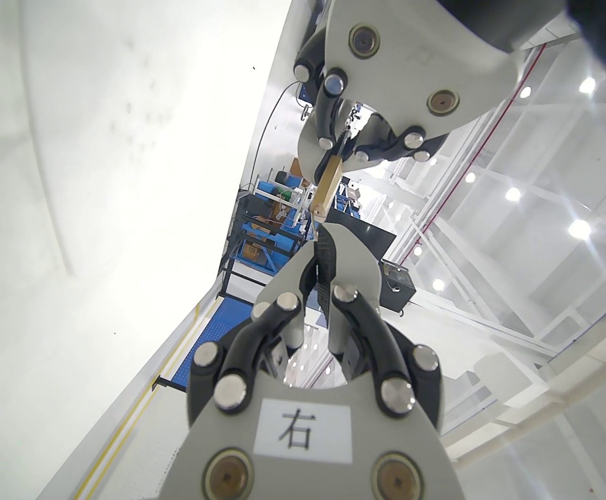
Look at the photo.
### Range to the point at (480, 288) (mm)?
Approximately 4565 mm

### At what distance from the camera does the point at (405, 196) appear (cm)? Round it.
Approximately 588 cm

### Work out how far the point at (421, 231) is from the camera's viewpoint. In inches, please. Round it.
Approximately 241 in

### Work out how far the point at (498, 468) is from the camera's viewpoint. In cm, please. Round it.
Approximately 375 cm

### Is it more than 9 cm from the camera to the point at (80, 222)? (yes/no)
Yes

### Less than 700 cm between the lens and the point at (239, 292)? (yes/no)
Yes

